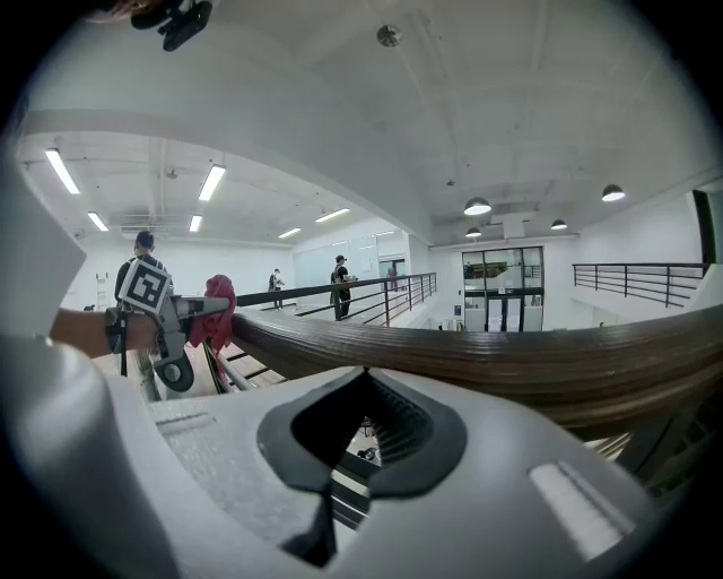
Of the surface at (x=371, y=132) and the surface at (x=513, y=267), which lies nearer to the camera?

the surface at (x=371, y=132)

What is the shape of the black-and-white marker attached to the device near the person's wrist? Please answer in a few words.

It is square.

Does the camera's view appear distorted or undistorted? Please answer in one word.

Distorted

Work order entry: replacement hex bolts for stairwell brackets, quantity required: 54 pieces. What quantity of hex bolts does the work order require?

The work order requires 54 pieces.

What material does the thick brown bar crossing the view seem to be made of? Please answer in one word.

Wood

What's the camera depth reading for the surface at (x=456, y=181)?

3.90 meters

Quick one: depth of the surface at (x=356, y=169)?

1.99 meters

Quick one: how much further out is the surface at (x=267, y=187) than the cloth @ (x=216, y=322)?

3.47 meters

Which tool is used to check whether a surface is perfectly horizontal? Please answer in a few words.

A spirit level.

